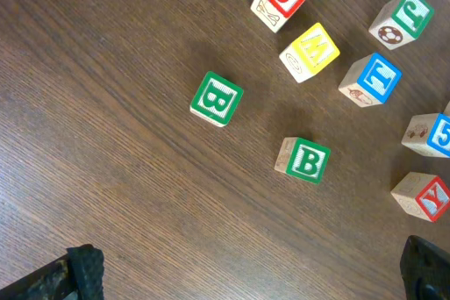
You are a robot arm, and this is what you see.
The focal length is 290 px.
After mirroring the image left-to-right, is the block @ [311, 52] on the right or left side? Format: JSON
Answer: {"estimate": "left"}
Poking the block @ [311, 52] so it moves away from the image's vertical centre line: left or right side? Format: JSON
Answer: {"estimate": "left"}
